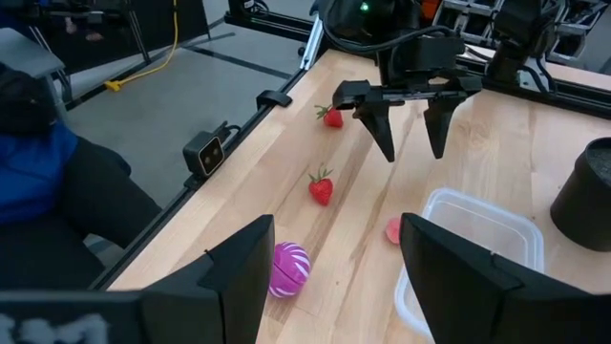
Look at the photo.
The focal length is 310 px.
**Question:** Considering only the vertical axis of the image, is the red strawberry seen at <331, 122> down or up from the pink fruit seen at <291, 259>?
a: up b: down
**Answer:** a: up

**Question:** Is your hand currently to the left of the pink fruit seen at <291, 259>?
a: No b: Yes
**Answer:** a: No

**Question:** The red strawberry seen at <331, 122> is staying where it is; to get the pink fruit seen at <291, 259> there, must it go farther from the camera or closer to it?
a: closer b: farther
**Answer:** b: farther

